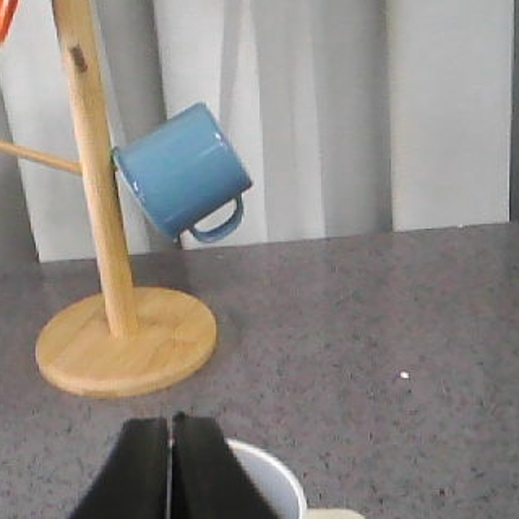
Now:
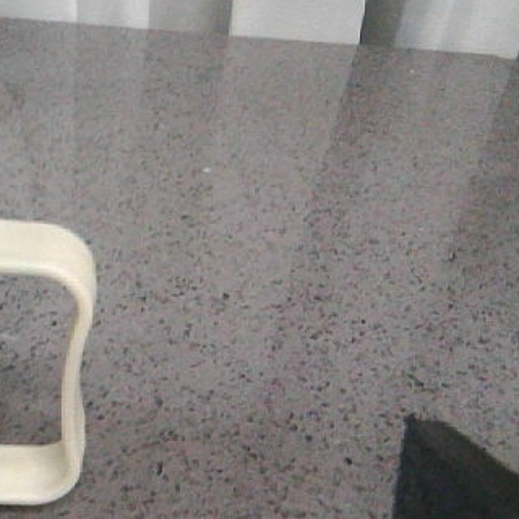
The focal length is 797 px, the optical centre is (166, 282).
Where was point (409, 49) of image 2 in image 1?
out of view
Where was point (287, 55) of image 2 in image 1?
[448, 245]
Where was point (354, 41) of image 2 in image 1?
[504, 218]
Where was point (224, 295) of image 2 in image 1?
[441, 492]
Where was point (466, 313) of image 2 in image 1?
out of view
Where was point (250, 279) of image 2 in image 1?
[458, 475]
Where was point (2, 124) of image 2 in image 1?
[237, 353]
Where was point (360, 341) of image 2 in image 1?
out of view
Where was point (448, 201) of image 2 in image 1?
out of view
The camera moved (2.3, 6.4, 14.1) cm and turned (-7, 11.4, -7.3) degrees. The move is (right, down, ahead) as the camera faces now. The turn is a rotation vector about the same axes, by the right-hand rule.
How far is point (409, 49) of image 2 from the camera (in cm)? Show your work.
Match in image 1: out of view, so can't triangulate
Depth by eye ~ 58.9 cm
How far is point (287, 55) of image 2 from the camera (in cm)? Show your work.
Match in image 1: (448, 245)
Lens distortion: small
Without the rotation = (448, 245) rotated by (7, -11.4, 7.3) degrees = (290, 176)
Disparity in y = 176 - 55 = 121 px
Pixels from centre = 176 - 282 = -106 px
Depth = (focal length * move down - pixels from centre * move ahead) / disparity = (797 * 6.4 - (-106) * 14.1) / 121 = (5100.8 - (-1494.6)) / 121 = 6595.4 / 121 = 54.5 cm
